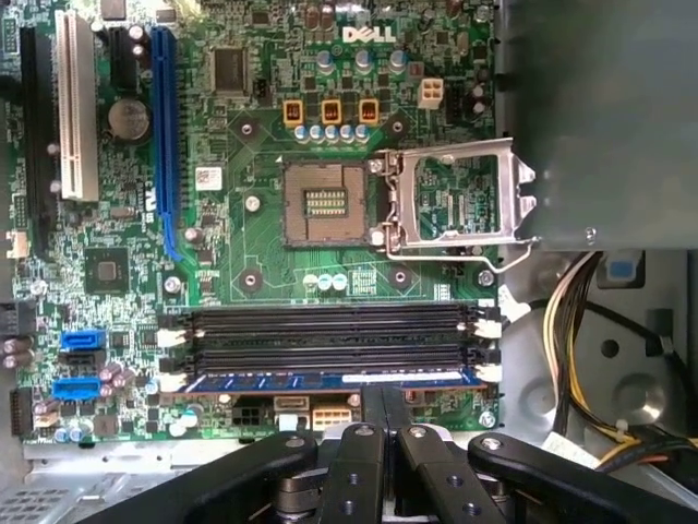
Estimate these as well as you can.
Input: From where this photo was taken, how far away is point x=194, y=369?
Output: 8.2 in
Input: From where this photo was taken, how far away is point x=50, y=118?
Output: 8.1 in
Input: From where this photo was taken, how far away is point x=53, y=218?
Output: 8.3 in
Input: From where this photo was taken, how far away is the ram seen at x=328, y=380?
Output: 8.0 in
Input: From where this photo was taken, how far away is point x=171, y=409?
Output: 8.6 in
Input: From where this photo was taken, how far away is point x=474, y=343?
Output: 8.4 in
